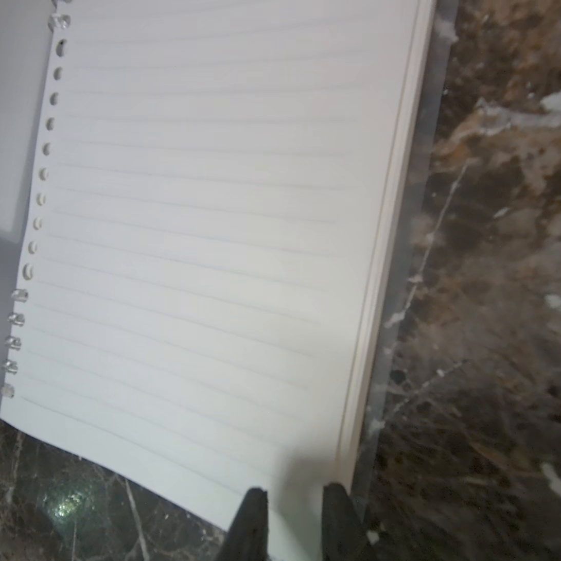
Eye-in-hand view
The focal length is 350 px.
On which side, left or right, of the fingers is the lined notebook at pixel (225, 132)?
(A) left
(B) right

(A)

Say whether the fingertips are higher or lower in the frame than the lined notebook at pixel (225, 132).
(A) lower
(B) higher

(A)

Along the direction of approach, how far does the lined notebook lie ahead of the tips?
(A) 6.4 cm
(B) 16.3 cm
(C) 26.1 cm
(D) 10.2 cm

(A)

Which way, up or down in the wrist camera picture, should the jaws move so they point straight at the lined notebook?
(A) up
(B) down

(A)

